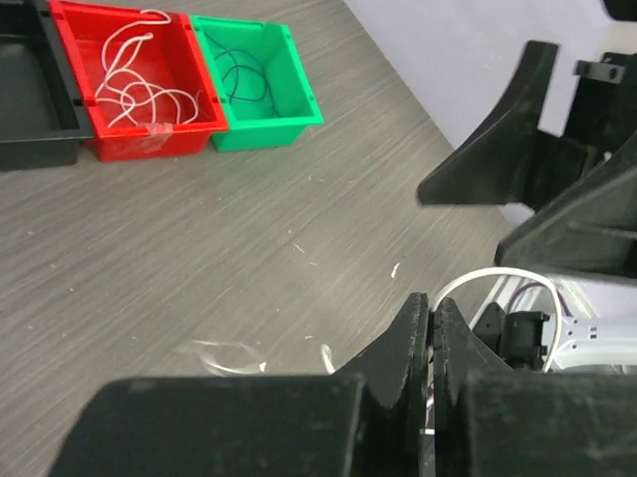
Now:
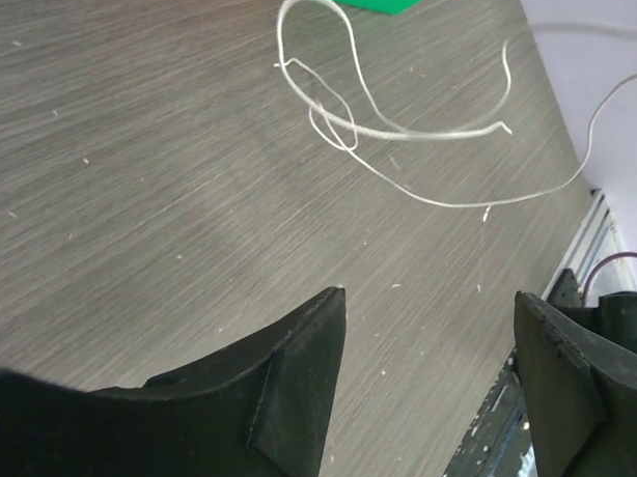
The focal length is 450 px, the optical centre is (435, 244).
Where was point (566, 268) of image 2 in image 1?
[492, 302]
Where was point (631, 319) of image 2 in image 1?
[521, 331]
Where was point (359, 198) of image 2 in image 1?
[270, 279]
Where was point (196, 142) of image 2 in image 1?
[142, 265]
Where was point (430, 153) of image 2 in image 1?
[333, 235]
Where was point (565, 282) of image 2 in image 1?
[490, 313]
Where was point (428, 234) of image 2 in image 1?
[337, 295]
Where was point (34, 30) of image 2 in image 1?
[41, 223]
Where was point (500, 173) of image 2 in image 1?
[407, 236]
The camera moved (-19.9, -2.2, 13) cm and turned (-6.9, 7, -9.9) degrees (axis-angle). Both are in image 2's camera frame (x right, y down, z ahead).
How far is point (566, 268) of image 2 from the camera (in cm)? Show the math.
Same point in image 1: (492, 302)
Lens distortion: small
Without the rotation = (492, 302) rotated by (6.9, -7, 9.9) degrees = (431, 252)
Parallax in x = 431 − 566 = -135 px
Pixels from centre = 431 − 435 = -4 px
Depth = (focal length × move right − pixels from centre × move ahead) / parallax = (450 × (-19.9) − (-4) × 13) / (-135) = (-8955 − (-52)) / (-135) = -8903 / (-135) = 65.9 cm
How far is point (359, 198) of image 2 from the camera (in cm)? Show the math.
Same point in image 1: (270, 279)
Lens distortion: small
Without the rotation = (270, 279) rotated by (6.9, -7, 9.9) degrees = (205, 190)
Parallax in x = 205 − 359 = -154 px
Pixels from centre = 205 − 435 = -230 px
Depth = (focal length × move right − pixels from centre × move ahead) / parallax = (450 × (-19.9) − (-230) × 13) / (-154) = (-8955 − (-2990)) / (-154) = -5965 / (-154) = 38.7 cm
